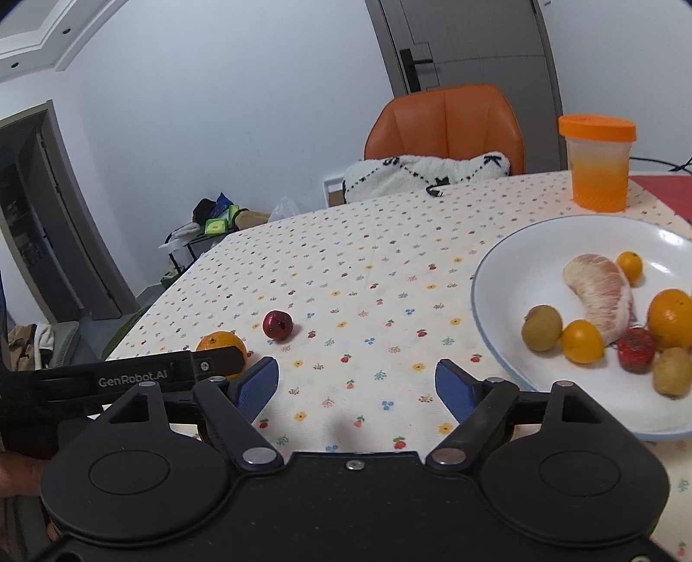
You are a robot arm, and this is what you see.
Reading the image from its top edge downward, does the red fruit seen at <277, 324> come after the orange-lidded cup? Answer in JSON.

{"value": "yes"}

If this image were projected onto a thin translucent screen, which side of the orange-lidded cup would the red fruit seen at <277, 324> seem to be on, right or left, to someone standing beside the projector? Answer in JSON.

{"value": "left"}

With x increasing toward the image's left edge, which of the orange-lidded cup or the red fruit seen at <277, 324> has the smaller x? Answer in JSON.

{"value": "the orange-lidded cup"}

If your eyes travel down the frame, which of the red fruit seen at <277, 324> or the orange-lidded cup is the final one they meet? Answer in JSON.

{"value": "the red fruit"}

To get the white plate seen at <517, 276> out of the picture by the longest sideways route, do I slide it right or left? Answer in JSON.

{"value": "left"}

